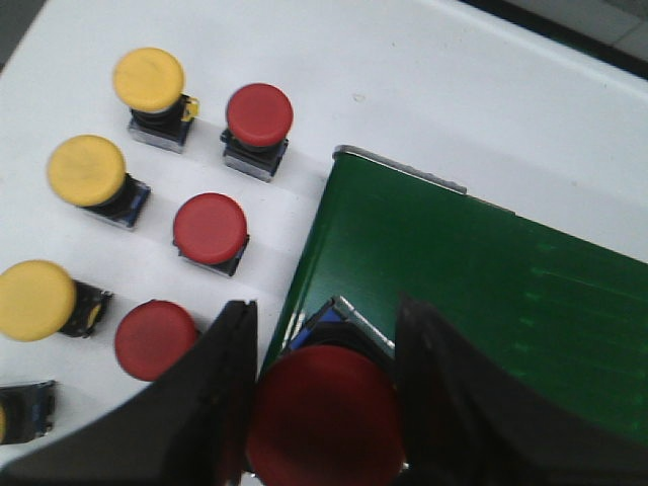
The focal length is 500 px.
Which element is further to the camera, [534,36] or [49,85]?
[534,36]

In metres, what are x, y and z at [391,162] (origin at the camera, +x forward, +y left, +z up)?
(0.290, -0.039, 0.034)

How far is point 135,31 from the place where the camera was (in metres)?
0.36

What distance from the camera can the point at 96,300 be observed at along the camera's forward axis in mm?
278

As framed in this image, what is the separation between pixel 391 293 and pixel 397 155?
0.425 feet

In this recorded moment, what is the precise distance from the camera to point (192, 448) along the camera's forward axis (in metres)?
0.07

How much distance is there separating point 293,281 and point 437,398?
186 millimetres

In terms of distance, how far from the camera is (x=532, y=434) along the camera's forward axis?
0.07 m

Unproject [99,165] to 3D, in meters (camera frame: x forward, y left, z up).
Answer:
(0.256, 0.116, 0.028)

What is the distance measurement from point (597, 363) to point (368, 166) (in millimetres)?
172

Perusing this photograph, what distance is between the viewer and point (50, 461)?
6.1cm

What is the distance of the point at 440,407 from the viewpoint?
0.09 meters

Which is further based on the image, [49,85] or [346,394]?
[49,85]

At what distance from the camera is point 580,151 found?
1.295 feet

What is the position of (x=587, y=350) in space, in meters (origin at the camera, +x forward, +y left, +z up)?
(0.285, -0.150, -0.074)

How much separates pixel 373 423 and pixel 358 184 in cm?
18.9

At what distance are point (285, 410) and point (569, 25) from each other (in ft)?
1.36

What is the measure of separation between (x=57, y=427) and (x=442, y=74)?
356mm

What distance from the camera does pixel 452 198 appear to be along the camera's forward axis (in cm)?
29.2

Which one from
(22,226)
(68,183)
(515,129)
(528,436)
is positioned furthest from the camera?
(515,129)

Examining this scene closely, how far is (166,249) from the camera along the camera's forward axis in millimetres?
325

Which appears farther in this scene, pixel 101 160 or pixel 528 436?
pixel 101 160

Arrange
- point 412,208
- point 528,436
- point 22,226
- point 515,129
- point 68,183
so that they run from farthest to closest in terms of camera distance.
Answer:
point 515,129, point 22,226, point 412,208, point 68,183, point 528,436
